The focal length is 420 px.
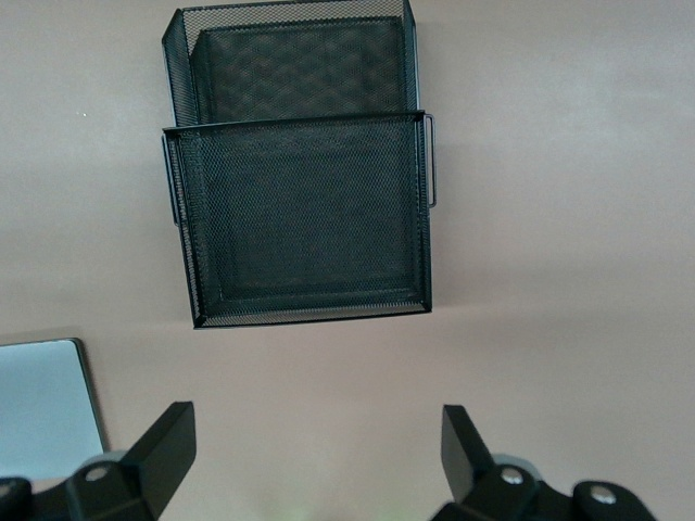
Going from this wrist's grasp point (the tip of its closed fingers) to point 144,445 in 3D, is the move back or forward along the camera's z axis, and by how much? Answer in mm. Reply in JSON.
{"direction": "back", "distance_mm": 44}

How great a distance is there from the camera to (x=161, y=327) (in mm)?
584

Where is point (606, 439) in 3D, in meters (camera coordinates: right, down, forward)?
(0.383, 0.265, 0.622)

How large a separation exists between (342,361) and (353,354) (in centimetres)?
1.9

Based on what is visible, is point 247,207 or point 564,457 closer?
point 247,207

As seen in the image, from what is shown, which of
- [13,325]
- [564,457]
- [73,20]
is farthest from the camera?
[564,457]

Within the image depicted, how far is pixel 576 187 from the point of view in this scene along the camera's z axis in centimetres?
55.3

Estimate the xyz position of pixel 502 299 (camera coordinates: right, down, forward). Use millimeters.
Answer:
(210, 51, 581)

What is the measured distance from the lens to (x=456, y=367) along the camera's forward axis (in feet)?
1.965

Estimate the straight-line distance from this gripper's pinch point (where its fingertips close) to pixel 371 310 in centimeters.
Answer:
27.3

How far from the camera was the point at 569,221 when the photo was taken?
0.561m

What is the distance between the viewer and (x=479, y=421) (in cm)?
61.5

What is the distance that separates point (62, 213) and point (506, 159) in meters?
0.589

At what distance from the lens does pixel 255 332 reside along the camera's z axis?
58.7 centimetres

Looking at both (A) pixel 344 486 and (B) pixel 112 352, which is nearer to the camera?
(B) pixel 112 352

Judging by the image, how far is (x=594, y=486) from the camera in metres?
0.098

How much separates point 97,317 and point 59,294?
0.193ft

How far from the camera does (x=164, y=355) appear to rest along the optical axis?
1.941ft

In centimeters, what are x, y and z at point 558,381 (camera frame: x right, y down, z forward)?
(30.2, 17.3, 60.4)

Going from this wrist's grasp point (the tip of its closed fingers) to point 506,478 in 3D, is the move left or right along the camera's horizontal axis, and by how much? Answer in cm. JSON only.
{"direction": "right", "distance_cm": 4.9}

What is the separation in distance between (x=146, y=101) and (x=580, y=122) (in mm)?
555

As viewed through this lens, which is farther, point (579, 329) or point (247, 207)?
point (579, 329)

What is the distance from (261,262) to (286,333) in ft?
0.355

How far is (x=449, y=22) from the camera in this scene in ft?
1.688

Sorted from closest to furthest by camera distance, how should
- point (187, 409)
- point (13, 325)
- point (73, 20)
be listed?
point (187, 409)
point (73, 20)
point (13, 325)

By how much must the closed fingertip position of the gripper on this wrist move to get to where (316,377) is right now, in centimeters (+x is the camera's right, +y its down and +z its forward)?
(-3.7, 10.5, 43.6)

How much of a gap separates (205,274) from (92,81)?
298mm
